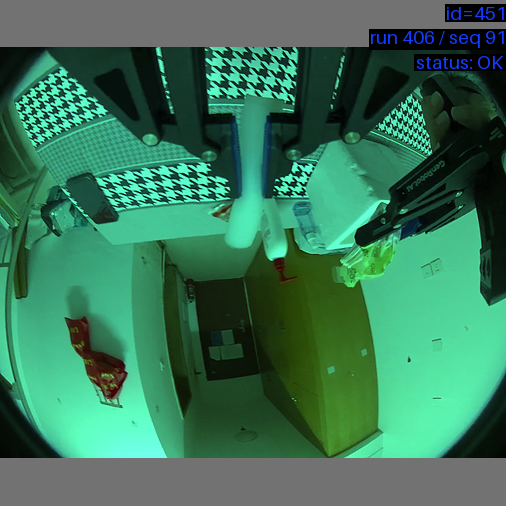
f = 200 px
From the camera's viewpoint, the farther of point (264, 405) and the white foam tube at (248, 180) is point (264, 405).
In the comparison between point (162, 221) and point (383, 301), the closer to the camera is point (162, 221).
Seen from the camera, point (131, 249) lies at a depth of 48.0 inches.
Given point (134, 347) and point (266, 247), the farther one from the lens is point (134, 347).
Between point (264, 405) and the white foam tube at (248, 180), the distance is 148.8 inches.
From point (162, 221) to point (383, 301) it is 64.1 inches.
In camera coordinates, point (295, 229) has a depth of 61.6 inches.
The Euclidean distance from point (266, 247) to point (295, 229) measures 46.7 inches.
